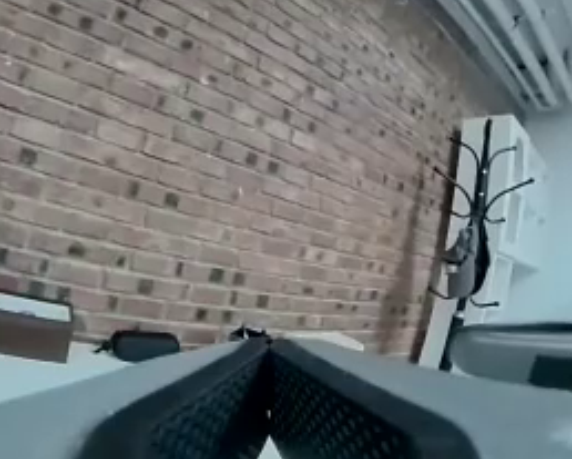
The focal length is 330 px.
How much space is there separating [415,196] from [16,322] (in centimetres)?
151.0

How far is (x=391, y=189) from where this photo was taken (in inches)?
54.27

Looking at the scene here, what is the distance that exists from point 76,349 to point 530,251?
2.35m

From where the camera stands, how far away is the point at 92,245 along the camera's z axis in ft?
2.40

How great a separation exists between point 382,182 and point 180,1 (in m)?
1.00

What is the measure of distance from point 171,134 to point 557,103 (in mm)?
2959

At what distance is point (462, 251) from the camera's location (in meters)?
1.19

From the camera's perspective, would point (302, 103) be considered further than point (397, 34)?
No

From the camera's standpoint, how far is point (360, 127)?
122.3cm

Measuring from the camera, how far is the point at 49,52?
23.34 inches

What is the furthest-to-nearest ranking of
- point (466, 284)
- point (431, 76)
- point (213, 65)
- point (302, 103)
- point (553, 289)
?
point (553, 289) > point (431, 76) > point (466, 284) > point (302, 103) > point (213, 65)

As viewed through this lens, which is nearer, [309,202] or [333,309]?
[309,202]

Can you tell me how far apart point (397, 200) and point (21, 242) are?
134.0 centimetres

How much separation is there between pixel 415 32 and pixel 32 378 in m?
1.89

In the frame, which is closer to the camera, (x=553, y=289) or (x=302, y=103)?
(x=302, y=103)

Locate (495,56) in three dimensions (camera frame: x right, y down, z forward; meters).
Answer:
(1.515, -1.177, 1.971)

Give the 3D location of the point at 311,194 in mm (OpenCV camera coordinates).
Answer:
(86, -118, 1114)

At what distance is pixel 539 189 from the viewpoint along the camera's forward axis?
1.90 m

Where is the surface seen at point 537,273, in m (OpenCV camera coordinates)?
(1.777, 0.364, 2.105)

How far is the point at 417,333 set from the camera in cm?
166.2

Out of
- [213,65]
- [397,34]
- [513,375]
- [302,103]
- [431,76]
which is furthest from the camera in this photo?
[431,76]

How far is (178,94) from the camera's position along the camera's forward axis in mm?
797

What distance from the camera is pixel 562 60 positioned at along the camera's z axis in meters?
1.70
